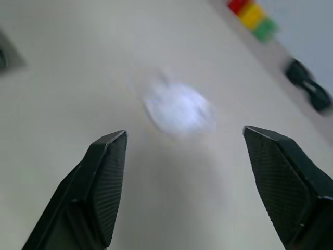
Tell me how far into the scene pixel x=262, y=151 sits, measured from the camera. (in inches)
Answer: About 3.3 inches.
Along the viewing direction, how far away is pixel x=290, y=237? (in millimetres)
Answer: Approximately 65 millimetres.
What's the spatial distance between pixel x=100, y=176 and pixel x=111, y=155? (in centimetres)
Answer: Around 1.3 centimetres, point to point.
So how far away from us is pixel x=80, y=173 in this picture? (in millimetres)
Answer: That's 64 millimetres.
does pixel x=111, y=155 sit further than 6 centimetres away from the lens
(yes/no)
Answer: yes
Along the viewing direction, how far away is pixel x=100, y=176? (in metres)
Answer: Roughly 0.065 metres from the viewpoint.
